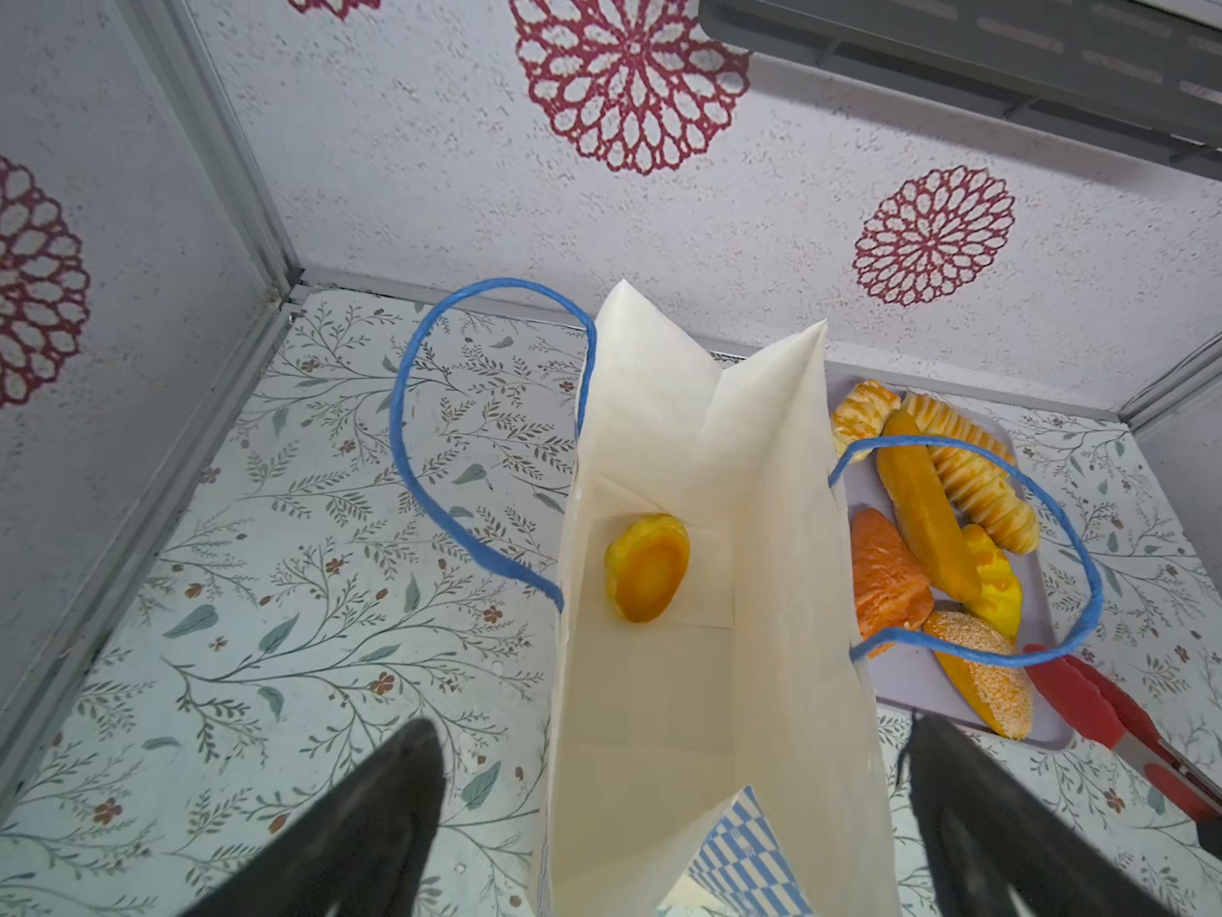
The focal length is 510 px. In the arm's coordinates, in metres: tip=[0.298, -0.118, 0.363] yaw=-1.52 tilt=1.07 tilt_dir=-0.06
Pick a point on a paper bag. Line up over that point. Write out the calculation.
Paper bag: pixel (712, 711)
Going straight down, the gripper lands at: (576, 807)
Gap right in the picture ≈ 0.106 m
Gap up in the picture ≈ 0.063 m
Picture right, in the arm's axes = (cos(yaw), sin(yaw)) = (cos(-1.52), sin(-1.52)) = (0.051, -0.999)
Picture up, in the arm's axes = (-sin(yaw), cos(yaw)) = (0.999, 0.051)
Move = gap right × picture right + gap up × picture up = 0.106 × (0.051, -0.999) + 0.063 × (0.999, 0.051) = (0.068, -0.103) m
Goal = tip + move = (0.298, -0.118) + (0.068, -0.103) = (0.366, -0.221) m
Length of the move = √(0.068² + (-0.103)²) = 0.123 m
Lined up already (within 0.02 m)? 0.123 ≥ 0.02, so no
